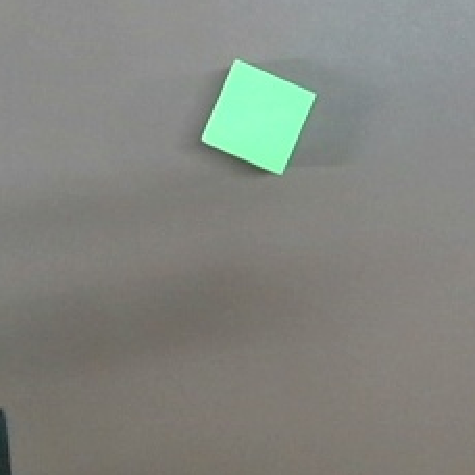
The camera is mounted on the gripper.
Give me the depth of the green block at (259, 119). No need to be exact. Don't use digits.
Five hundred forty-seven millimetres.

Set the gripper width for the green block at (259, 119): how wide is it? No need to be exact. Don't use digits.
Sixty-one millimetres.

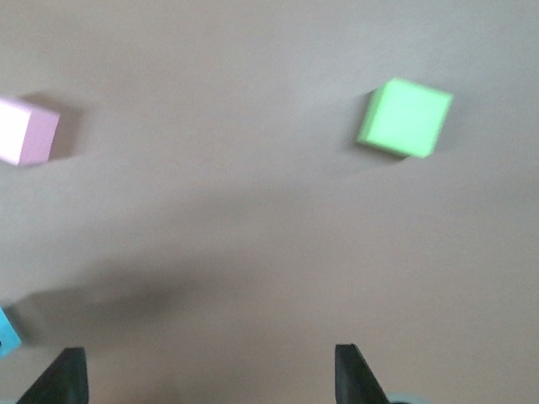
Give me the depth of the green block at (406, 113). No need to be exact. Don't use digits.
Four hundred seven millimetres.

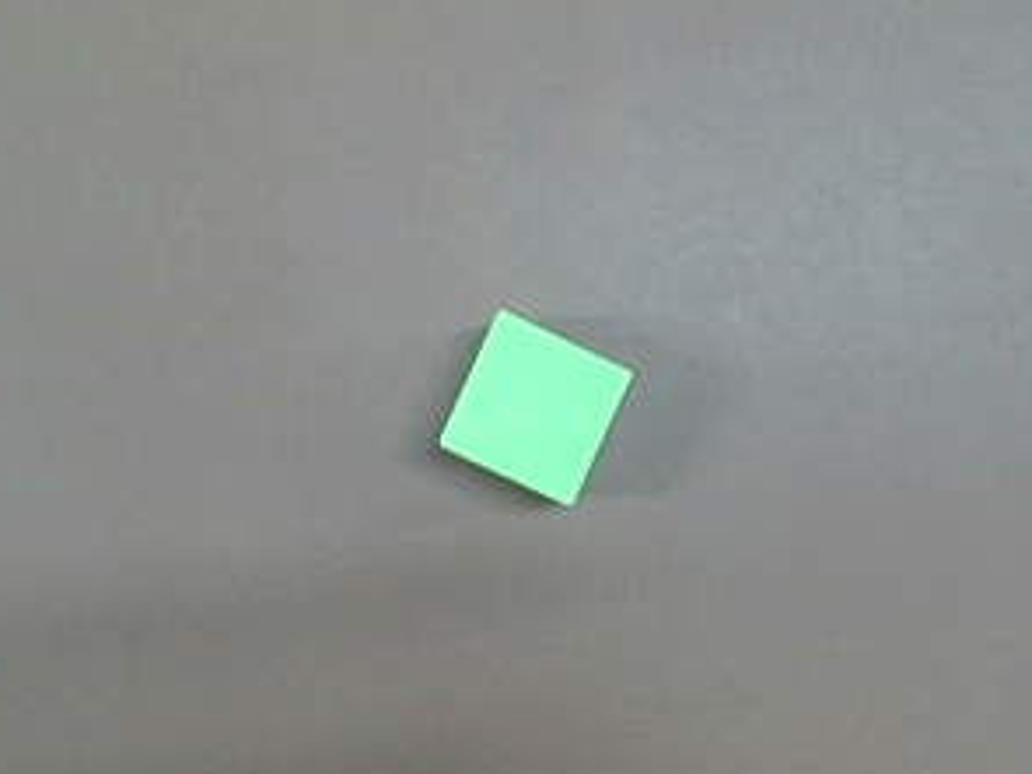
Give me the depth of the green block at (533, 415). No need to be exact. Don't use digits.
Five hundred fifty millimetres.

